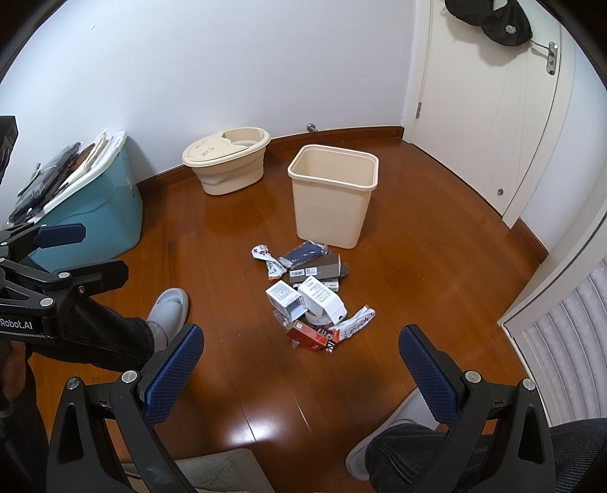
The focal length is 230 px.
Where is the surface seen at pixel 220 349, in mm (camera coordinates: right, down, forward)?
(-204, 228, 541)

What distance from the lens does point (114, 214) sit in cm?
61.8

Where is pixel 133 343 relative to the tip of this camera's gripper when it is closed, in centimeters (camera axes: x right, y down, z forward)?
(-32.6, 12.7, 22.0)

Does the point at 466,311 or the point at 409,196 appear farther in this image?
the point at 409,196

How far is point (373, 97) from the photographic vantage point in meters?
1.09

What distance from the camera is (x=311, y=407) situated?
454 millimetres

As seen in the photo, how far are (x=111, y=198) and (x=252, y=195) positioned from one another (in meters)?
0.56

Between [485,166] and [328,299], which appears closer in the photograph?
[328,299]

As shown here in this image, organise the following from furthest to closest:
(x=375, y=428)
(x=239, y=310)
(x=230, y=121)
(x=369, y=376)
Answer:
(x=230, y=121)
(x=239, y=310)
(x=369, y=376)
(x=375, y=428)

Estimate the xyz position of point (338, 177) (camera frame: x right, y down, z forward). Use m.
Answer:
(0.128, -0.272, 0.726)

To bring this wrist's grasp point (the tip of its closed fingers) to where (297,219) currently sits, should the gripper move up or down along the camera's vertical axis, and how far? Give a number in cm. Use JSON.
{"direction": "up", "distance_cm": 15.9}

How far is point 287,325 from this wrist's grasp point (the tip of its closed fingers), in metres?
0.46

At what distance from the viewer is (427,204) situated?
893mm

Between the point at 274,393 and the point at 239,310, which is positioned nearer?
the point at 274,393

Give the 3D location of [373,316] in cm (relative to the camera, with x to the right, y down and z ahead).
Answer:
(19.2, 14.7, 57.5)

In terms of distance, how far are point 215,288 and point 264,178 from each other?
576mm

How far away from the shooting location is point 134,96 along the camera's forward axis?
0.62 metres

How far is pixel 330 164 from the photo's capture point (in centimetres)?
69.9

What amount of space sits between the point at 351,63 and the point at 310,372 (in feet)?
4.55

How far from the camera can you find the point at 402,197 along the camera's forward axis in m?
0.92

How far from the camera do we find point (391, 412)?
0.43 metres

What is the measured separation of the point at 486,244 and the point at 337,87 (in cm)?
106.9

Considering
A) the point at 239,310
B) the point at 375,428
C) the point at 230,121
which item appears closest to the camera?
the point at 375,428

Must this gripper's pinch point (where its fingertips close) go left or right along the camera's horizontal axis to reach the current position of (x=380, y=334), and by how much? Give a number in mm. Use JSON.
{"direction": "right", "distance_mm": 207}

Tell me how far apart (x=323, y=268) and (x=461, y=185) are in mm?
1028

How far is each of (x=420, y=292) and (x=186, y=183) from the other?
1.11 meters

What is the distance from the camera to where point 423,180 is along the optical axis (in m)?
1.01
